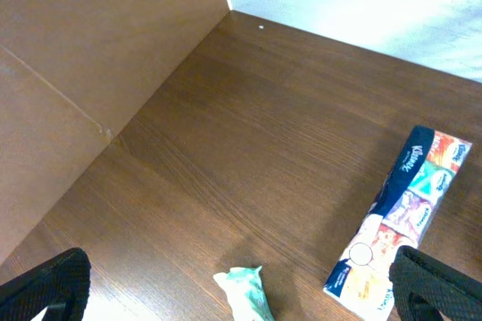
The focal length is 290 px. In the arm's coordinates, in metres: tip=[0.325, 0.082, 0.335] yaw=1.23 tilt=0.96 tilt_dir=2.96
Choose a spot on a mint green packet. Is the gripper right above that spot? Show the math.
Mint green packet: pixel (239, 282)
Going straight down, the gripper lands at: (304, 301)
Error right in the image ~ -0.079 m
Error up in the image ~ 0.022 m
Image right, in the arm's axes = (cos(yaw), sin(yaw)) = (cos(1.23), sin(1.23)) = (0.334, 0.942)
Image up, in the arm's axes = (-sin(yaw), cos(yaw)) = (-0.942, 0.334)
Move = error right * image right + error up * image up = -0.079 * (0.334, 0.942) + 0.022 * (-0.942, 0.334) = (-0.047, -0.067) m
New position = tip + move = (0.325, 0.082) + (-0.047, -0.067) = (0.278, 0.015) m
Distance to move = sqrt((-0.047)**2 + (-0.067)**2) = 0.082 m
Lined up (within 0.02 m)? 0.082 >= 0.02, so no
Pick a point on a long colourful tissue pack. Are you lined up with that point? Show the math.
Long colourful tissue pack: pixel (434, 152)
Going straight down, the gripper lands at: (304, 301)
Error right in the image ~ 0.189 m
Error up in the image ~ 0.177 m
Image right, in the arm's axes = (cos(yaw), sin(yaw)) = (cos(1.23), sin(1.23)) = (0.334, 0.942)
Image up, in the arm's axes = (-sin(yaw), cos(yaw)) = (-0.942, 0.334)
Move = error right * image right + error up * image up = 0.189 * (0.334, 0.942) + 0.177 * (-0.942, 0.334) = (-0.104, 0.237) m
New position = tip + move = (0.325, 0.082) + (-0.104, 0.237) = (0.221, 0.319) m
Distance to move = sqrt((-0.104)**2 + 0.237**2) = 0.259 m
Lined up (within 0.02 m)? 0.259 >= 0.02, so no
